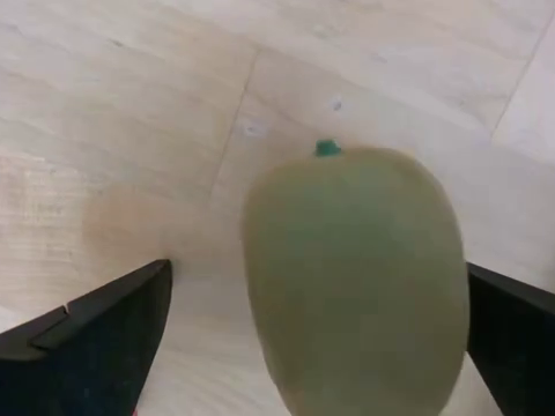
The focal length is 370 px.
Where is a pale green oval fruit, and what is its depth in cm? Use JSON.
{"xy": [353, 266], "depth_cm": 7.9}
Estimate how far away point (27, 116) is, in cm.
9.7
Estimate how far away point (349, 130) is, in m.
0.106
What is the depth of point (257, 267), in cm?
8.5
